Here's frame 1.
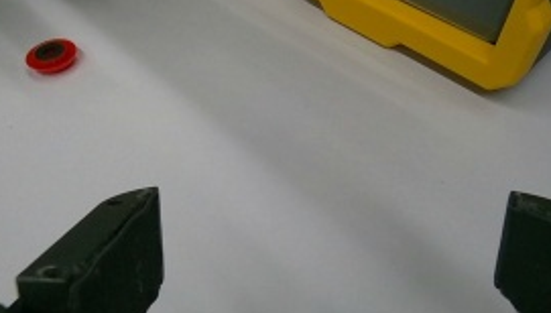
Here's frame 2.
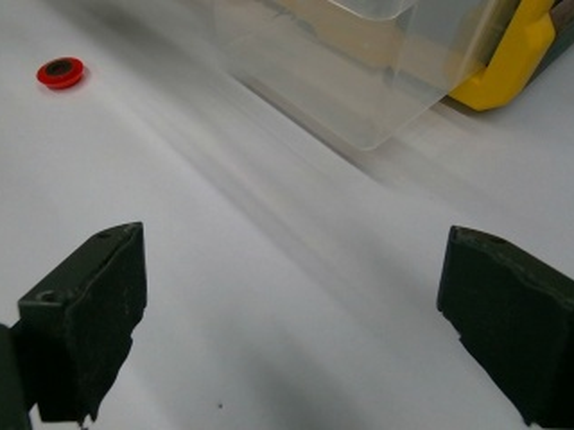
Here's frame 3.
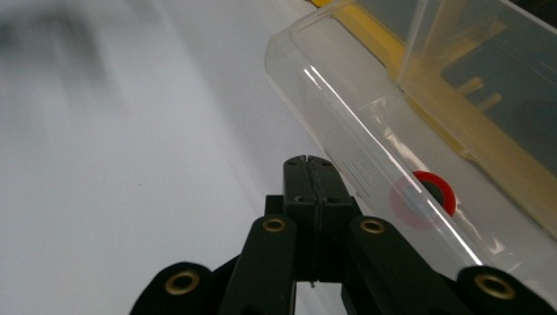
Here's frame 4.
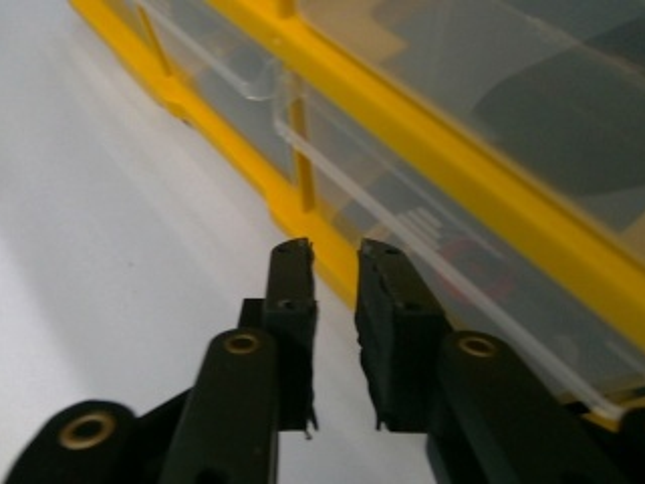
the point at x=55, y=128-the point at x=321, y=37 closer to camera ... the point at x=321, y=37
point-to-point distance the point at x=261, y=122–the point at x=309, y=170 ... 3 centimeters
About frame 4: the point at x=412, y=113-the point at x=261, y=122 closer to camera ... the point at x=412, y=113
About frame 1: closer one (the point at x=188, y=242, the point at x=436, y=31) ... the point at x=188, y=242
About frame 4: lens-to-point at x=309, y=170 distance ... 17 centimeters
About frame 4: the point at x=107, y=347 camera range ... 20 centimeters
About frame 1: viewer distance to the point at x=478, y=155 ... 22 centimeters
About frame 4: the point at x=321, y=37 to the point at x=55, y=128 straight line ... 23 centimeters
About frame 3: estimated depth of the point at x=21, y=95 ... 28 centimeters
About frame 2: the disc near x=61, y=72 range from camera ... 24 centimeters
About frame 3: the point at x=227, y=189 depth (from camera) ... 20 centimeters
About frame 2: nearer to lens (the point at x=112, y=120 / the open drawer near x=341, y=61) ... the open drawer near x=341, y=61
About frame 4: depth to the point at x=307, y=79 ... 12 centimeters
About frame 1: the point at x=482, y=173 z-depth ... 21 centimeters
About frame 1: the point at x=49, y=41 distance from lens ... 28 centimeters
